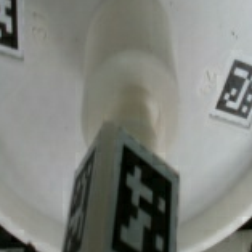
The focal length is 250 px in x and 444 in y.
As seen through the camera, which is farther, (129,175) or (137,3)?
(137,3)

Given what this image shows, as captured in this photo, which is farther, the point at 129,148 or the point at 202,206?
the point at 202,206

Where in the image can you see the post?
(127, 201)

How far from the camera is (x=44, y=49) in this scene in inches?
4.93

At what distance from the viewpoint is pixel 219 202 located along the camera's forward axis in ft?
0.548

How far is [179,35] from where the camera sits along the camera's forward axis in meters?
0.124

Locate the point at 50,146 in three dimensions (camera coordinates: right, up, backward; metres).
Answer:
(-0.045, -0.007, -0.153)

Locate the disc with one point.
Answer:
(60, 105)

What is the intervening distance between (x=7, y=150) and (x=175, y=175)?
0.106 meters

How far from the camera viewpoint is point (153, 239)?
0.077 m

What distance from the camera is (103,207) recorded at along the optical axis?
0.240ft

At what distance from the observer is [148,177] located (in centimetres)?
8.2

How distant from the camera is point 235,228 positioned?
0.163 metres

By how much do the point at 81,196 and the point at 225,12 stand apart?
0.279 feet

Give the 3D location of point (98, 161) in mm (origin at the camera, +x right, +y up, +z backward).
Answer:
(-9, -6, -79)

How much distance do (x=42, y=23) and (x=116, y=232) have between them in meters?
0.074

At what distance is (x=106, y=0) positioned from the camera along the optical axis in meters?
0.111

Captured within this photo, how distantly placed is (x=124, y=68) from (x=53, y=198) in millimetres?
96

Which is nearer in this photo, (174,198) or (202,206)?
(174,198)
